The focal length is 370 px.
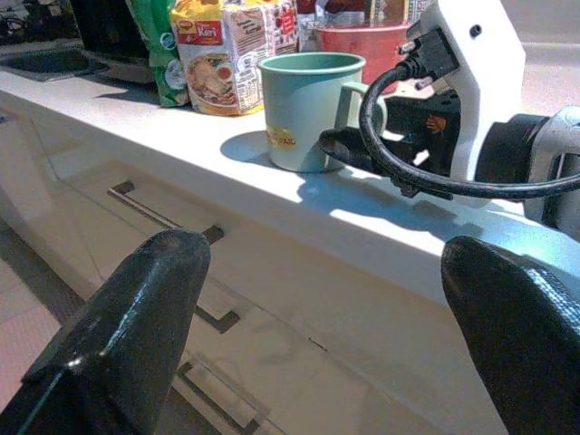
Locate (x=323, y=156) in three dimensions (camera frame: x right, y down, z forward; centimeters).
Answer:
(2.2, -4.6, 28.0)

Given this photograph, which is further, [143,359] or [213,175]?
[213,175]

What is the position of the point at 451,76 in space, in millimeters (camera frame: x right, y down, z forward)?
(75, -66, 175)

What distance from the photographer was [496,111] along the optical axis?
178 millimetres

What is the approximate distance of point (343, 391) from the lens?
354 mm

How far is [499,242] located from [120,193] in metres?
0.441

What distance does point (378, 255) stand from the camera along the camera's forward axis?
0.231m

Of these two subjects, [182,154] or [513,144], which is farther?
[182,154]

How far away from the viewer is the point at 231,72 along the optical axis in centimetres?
39.4

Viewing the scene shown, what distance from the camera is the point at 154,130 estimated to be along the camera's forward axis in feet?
1.320

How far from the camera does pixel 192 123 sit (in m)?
0.412

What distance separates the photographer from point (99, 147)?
452 mm

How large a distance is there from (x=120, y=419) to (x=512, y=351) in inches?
2.84

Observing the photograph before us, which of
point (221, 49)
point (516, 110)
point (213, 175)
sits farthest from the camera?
point (221, 49)

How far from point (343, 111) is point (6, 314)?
1.270m

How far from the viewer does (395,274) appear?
0.753ft

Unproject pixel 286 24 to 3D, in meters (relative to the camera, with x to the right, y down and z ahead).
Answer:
(-0.008, -0.227, 0.434)

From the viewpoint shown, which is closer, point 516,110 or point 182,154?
point 516,110

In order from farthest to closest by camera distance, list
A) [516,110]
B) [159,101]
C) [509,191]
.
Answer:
[159,101] → [516,110] → [509,191]

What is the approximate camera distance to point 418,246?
0.209 meters

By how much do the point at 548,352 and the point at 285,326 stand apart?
0.322 m

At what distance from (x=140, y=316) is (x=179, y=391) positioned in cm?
89.6

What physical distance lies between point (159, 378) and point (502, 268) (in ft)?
0.239
